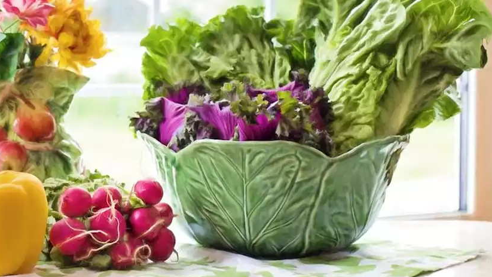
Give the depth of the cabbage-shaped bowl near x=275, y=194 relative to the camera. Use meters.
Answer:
It's 0.965 m away.
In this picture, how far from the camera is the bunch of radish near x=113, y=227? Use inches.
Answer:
That's 37.5 in.
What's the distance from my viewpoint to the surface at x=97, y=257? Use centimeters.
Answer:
96.0 cm, roughly.
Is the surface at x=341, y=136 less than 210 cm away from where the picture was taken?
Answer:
Yep.
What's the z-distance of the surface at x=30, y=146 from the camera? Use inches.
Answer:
About 41.4 in from the camera.
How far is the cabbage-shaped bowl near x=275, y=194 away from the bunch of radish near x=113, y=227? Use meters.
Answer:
I'd say 0.142 m.
